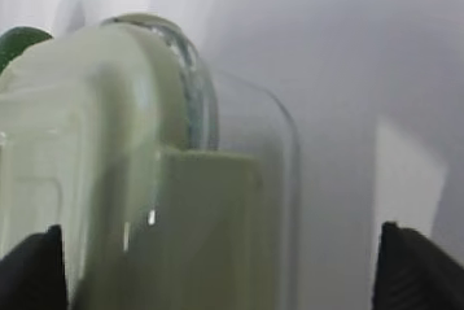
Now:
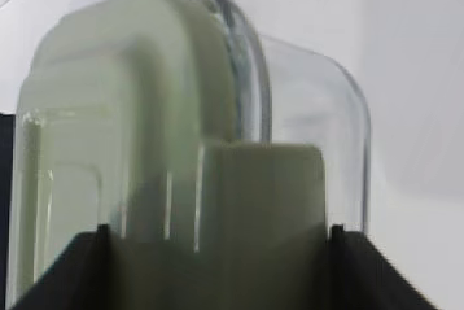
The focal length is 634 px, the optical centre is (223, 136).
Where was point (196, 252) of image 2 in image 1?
moved
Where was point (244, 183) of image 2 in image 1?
moved
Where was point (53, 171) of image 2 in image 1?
moved
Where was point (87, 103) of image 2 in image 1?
moved
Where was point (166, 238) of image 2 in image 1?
moved
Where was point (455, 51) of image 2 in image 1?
out of view
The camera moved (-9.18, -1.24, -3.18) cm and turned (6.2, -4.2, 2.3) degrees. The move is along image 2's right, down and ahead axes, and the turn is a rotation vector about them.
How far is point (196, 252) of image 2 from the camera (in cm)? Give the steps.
Same point in image 1: it moved, so can't triangulate
Depth by eye ≈ 10.2 cm
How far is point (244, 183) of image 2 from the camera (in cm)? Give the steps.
Same point in image 1: it moved, so can't triangulate
Depth by eye ≈ 10.3 cm
